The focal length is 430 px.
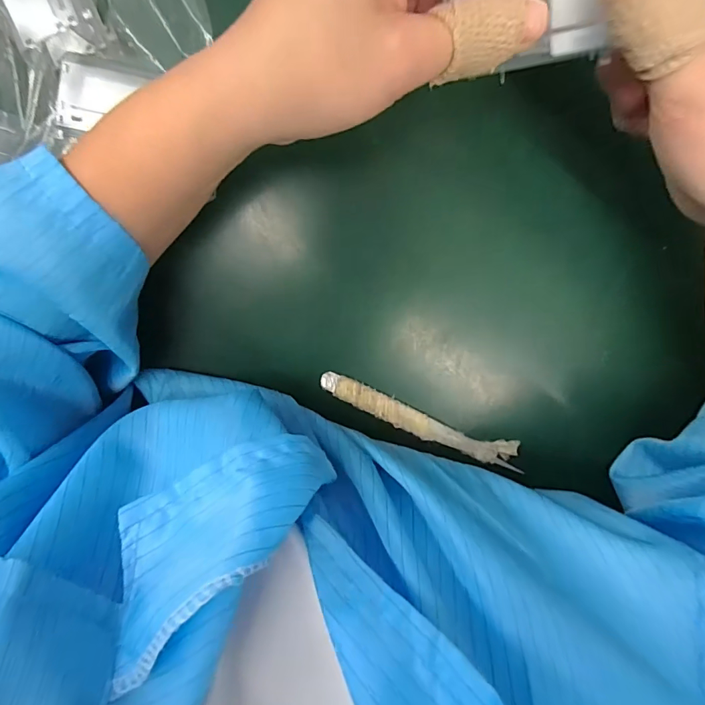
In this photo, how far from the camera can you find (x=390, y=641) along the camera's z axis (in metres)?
0.142

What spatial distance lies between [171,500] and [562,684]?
153 mm

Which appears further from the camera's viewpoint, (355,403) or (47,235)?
(355,403)

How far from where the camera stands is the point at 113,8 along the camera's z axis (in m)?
0.186

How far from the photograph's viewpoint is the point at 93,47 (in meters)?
0.189

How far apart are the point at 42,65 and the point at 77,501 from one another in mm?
207

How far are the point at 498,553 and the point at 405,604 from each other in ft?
0.229

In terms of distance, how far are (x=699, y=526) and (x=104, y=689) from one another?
10.12 inches

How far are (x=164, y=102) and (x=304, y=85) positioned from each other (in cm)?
5.0

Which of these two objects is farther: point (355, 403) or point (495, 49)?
point (355, 403)

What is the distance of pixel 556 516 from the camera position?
224 millimetres

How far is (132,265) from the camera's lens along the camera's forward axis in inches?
6.75

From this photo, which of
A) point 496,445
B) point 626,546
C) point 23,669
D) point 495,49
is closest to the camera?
point 23,669

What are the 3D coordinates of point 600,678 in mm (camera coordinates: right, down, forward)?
(88, 116, 175)

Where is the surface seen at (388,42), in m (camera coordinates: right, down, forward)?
(0.011, -0.099, 0.126)

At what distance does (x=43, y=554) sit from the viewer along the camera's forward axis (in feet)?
0.440

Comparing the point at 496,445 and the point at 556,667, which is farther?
the point at 496,445

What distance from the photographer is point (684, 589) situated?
19.4 centimetres

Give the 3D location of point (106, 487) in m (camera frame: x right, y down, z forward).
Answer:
(-0.095, 0.051, 0.162)

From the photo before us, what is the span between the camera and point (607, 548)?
0.209 metres

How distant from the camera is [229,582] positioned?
0.120m

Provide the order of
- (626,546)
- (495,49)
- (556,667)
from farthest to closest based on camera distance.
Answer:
(626,546) → (556,667) → (495,49)

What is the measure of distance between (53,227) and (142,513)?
4.24 inches
